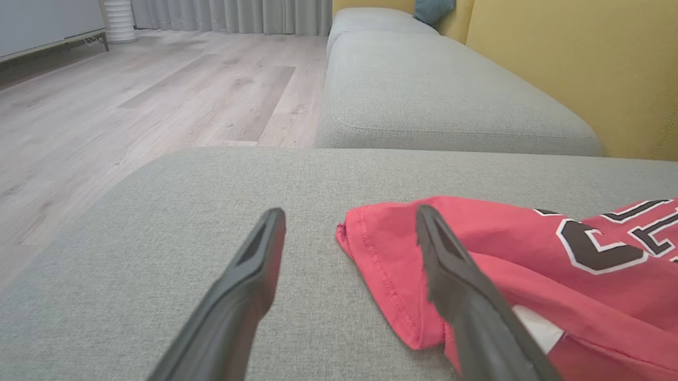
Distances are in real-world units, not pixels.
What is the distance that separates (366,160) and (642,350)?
12.49 inches

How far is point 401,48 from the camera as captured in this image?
1081 millimetres

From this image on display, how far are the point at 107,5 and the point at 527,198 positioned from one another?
3.467 m

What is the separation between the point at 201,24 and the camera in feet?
11.584

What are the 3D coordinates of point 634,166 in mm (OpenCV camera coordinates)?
(396, -33, 424)

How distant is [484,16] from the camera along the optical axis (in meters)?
1.313

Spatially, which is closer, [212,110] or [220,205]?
[220,205]

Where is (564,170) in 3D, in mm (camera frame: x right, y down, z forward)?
(282, -25, 405)

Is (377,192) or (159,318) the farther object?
(377,192)

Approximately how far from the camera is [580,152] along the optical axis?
63.2 cm

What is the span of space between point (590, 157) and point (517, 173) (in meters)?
0.145

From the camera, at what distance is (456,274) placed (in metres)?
0.076

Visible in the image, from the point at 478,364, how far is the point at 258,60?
8.903 ft

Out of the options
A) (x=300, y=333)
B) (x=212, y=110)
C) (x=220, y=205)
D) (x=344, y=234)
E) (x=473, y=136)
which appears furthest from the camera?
(x=212, y=110)

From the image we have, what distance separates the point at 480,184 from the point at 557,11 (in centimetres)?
80.1

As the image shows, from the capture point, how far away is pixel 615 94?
0.650m

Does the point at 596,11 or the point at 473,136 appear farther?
the point at 596,11

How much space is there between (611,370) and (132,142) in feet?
4.855

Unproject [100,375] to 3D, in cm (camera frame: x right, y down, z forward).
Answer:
(-14.1, 10.9, 19.6)

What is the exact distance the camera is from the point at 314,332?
21.6 centimetres

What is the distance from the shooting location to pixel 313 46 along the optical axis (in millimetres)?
3069

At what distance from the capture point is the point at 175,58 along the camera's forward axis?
8.079 feet

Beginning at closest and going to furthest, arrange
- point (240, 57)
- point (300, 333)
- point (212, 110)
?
point (300, 333) < point (212, 110) < point (240, 57)
